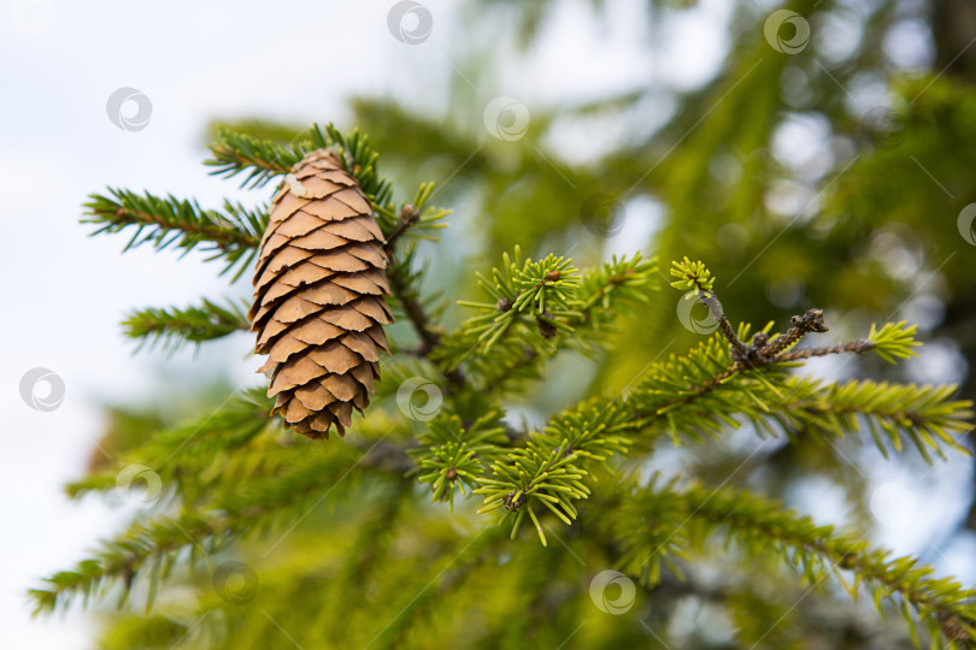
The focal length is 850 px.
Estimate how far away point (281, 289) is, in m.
0.216
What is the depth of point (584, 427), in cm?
22.5
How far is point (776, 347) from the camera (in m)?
0.209
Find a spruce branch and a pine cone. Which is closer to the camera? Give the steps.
Spruce branch: pixel (206, 527), depth ≈ 27.5 cm
Pine cone: pixel (319, 297), depth ≈ 21.4 cm
Comparison: 21.4 < 27.5
Answer: pine cone
